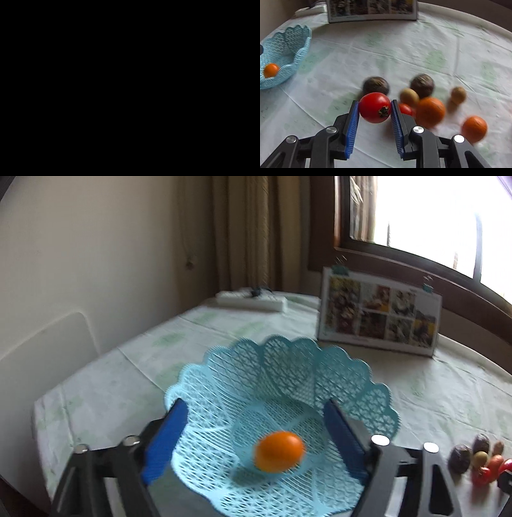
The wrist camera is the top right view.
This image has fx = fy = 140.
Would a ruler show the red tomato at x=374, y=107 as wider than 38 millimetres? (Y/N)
N
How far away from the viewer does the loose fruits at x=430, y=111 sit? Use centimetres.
14.6
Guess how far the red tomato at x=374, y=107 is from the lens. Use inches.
4.2
